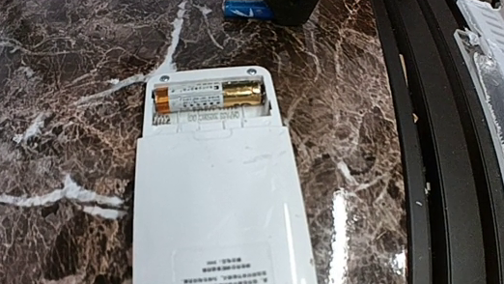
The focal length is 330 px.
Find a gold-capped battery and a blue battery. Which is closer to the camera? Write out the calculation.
Gold-capped battery: pixel (198, 96), depth ≈ 12.7 cm
Blue battery: pixel (234, 7), depth ≈ 16.5 cm
Depths: 12.7 < 16.5
Closer to the camera: gold-capped battery
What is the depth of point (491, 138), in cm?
13.3
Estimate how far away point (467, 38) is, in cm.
16.2
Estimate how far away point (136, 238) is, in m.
0.098
